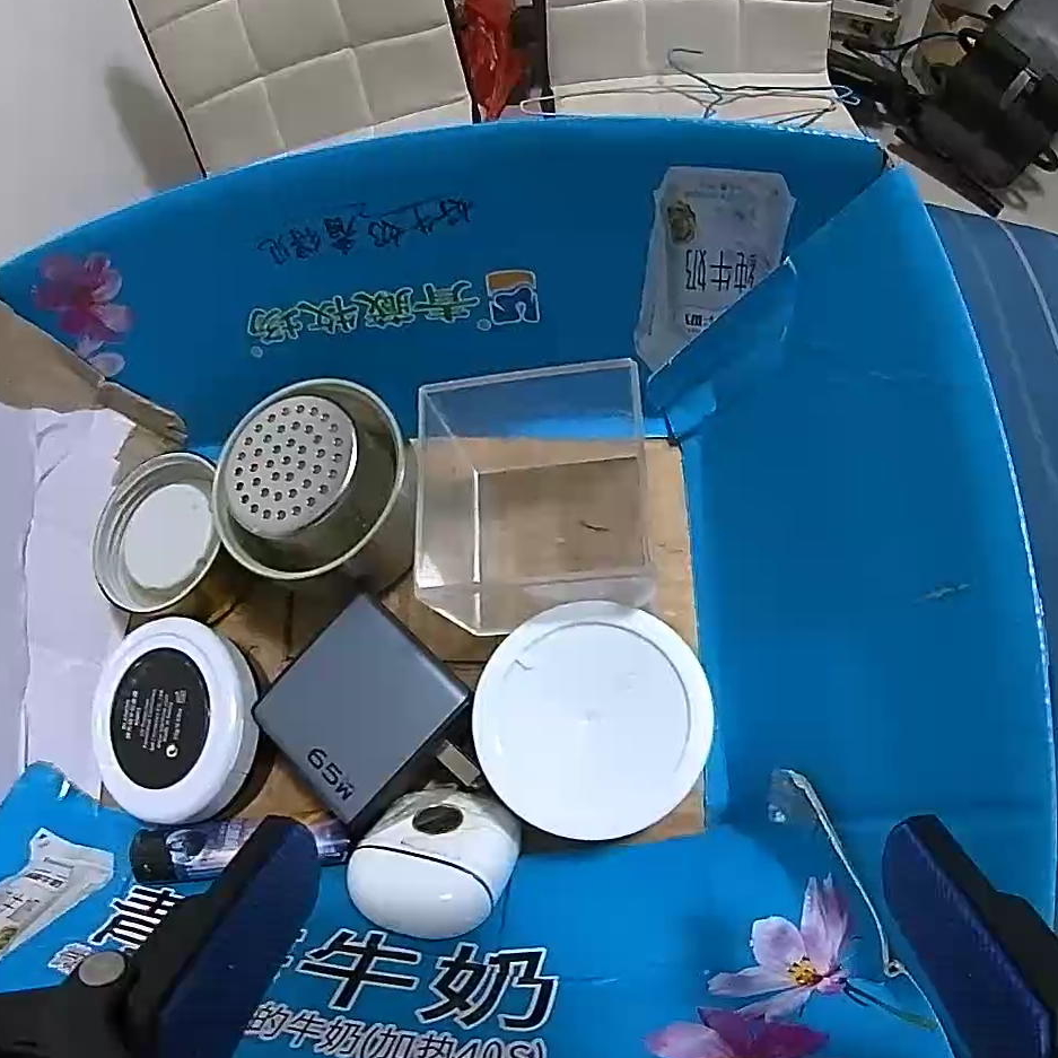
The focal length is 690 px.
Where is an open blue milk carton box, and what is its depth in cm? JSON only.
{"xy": [873, 551], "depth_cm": 16.1}
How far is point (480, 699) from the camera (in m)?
0.19
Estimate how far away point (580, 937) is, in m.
0.17
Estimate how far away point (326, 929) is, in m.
0.17
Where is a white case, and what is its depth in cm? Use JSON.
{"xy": [429, 873], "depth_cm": 17.5}
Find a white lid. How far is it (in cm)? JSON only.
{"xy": [593, 720], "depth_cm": 18.4}
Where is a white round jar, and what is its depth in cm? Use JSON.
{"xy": [175, 720], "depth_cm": 19.8}
